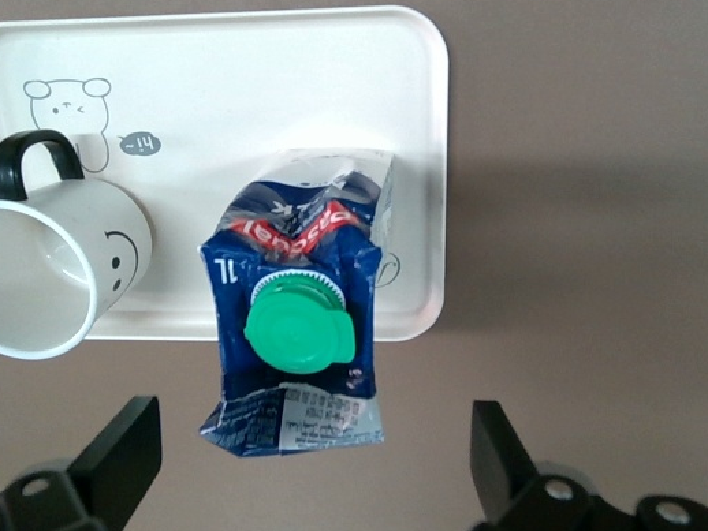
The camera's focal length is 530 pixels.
To nudge the cup at 29,266 with the gripper, which way should the gripper head, left or right, from the camera's view?
left
To centre the cup at 29,266 in view, should the wrist camera pan right or left?
left
